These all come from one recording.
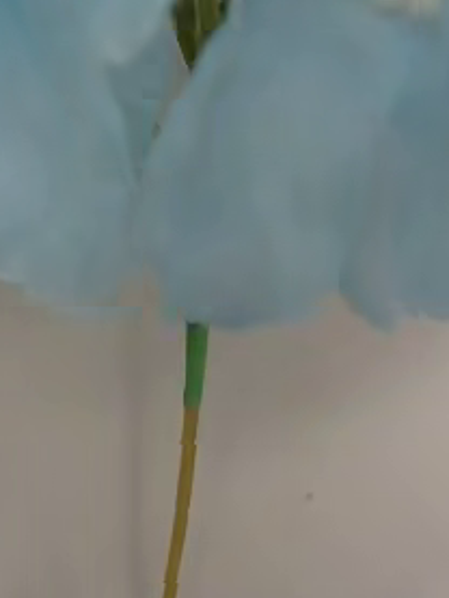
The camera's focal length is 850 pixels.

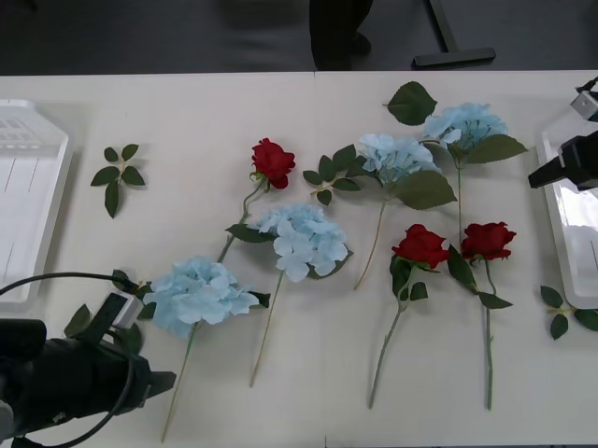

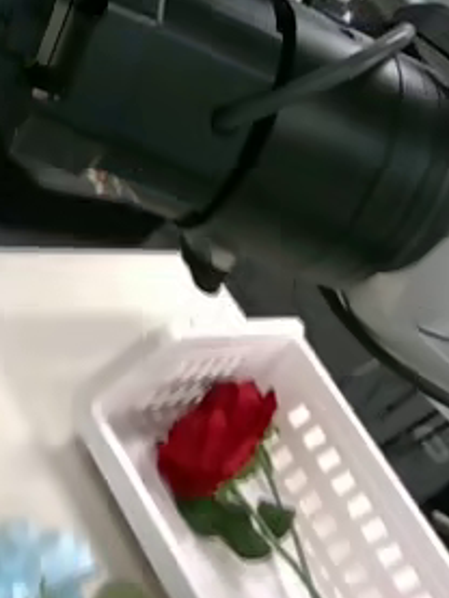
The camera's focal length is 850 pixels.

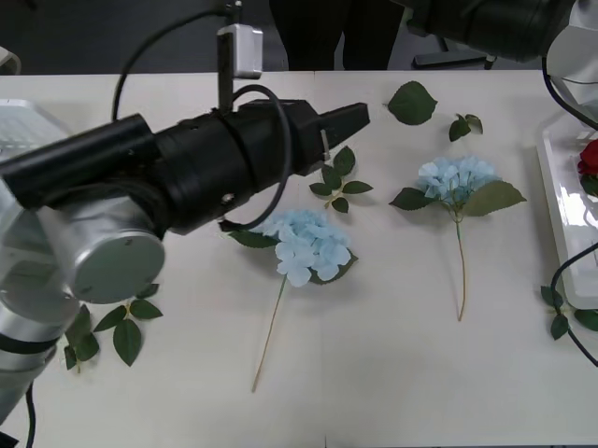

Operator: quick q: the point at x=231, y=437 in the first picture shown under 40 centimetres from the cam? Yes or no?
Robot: Yes
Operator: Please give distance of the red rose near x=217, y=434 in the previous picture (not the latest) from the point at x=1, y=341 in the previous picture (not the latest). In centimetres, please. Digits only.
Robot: 19.3
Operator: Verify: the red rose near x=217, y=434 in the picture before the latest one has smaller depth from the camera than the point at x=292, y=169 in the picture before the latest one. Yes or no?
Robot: No
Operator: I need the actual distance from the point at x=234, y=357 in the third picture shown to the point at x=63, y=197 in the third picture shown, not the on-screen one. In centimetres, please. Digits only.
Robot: 160.7
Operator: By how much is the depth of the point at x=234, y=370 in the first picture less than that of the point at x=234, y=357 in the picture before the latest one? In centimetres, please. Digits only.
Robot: 56.6
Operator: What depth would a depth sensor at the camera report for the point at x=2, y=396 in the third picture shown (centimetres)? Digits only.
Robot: 64.2
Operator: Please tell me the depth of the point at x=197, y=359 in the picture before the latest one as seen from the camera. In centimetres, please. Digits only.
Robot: 72.1
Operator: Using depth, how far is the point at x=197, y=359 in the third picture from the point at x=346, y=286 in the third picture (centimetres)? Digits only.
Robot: 41.2
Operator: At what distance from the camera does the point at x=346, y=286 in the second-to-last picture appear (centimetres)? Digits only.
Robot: 31.9
